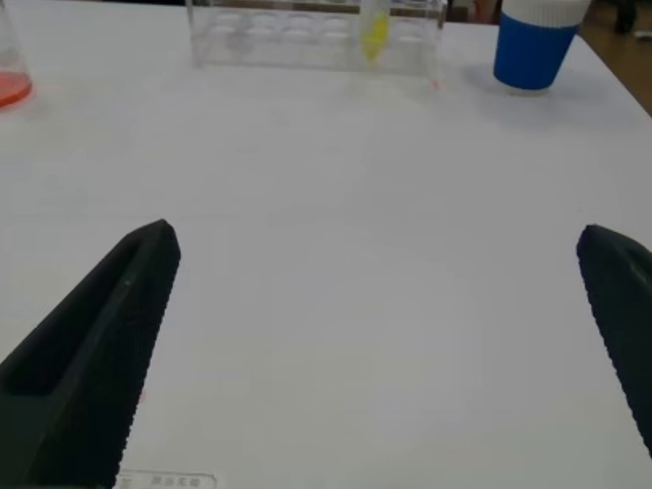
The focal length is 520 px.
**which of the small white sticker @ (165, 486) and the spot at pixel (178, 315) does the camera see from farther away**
the spot at pixel (178, 315)

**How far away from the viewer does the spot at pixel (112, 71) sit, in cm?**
about 51 cm

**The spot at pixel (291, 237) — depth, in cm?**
about 33 cm

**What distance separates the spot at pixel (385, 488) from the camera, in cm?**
about 21 cm

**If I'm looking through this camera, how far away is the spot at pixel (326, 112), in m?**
about 0.46 m

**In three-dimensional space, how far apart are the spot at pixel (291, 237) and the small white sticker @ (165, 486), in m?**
about 0.17 m

